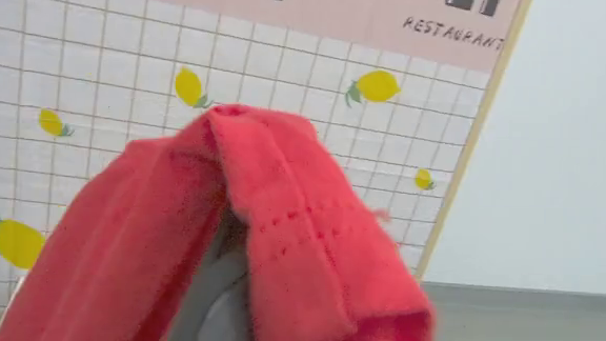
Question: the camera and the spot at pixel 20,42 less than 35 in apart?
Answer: yes

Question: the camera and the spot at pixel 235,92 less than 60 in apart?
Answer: yes

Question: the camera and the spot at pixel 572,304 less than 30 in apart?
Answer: no

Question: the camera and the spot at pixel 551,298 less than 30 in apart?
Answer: no

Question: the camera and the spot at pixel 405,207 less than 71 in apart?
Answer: yes

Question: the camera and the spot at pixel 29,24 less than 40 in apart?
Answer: yes

